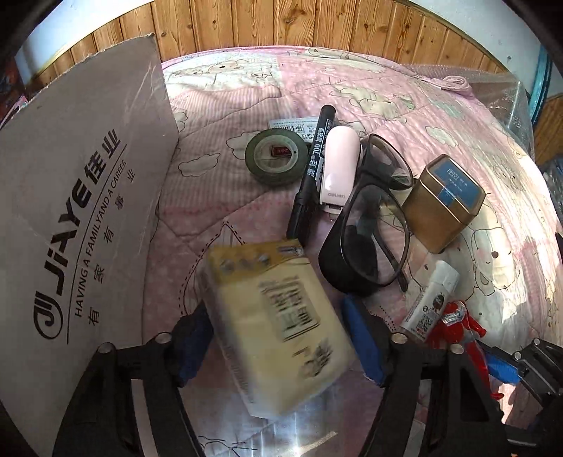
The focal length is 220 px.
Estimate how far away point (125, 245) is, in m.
0.101
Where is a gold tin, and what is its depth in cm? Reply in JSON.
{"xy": [444, 200], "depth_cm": 10.7}
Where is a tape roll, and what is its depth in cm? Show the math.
Location: (268, 161)
Edges: (246, 165), (307, 148)
Size in the image = √((307 − 246)² + (165 − 148)²) = 63 px
Actual size ≈ 4.8 cm
Depth = focal length × actual size ÷ size in the image = 220 × 4.8 ÷ 63 = 16.8 cm
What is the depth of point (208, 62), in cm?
33.2
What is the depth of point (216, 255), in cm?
9.2
